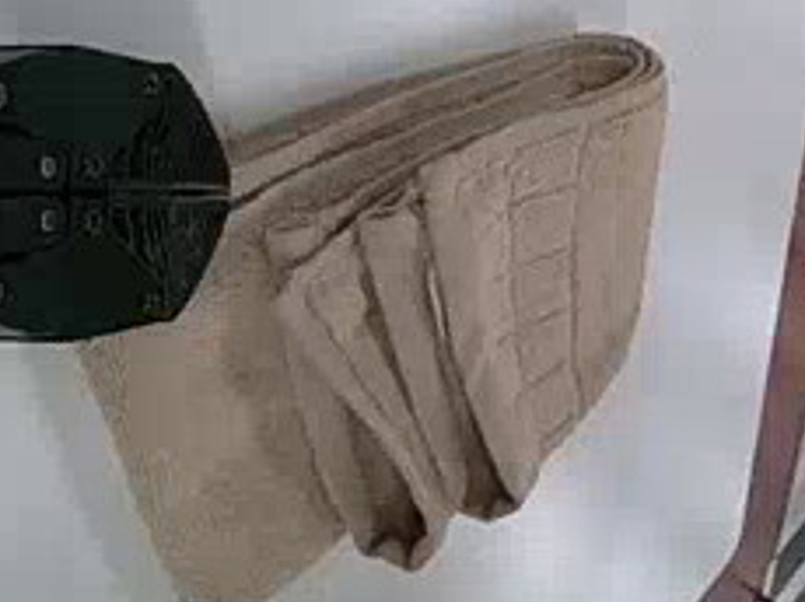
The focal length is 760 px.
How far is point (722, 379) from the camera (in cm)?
60.4
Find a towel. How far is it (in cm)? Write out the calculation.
Pixel: (390, 355)
Opposite edges: (111, 423), (645, 245)
Apparent size = √((645 − 111)² + (423 − 245)²) = 563 px
Actual size ≈ 21.9 cm
Depth = focal length × actual size / apparent size = 760 × 21.9 / 563 = 29.6 cm
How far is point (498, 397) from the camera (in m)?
0.294
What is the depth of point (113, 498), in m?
0.252
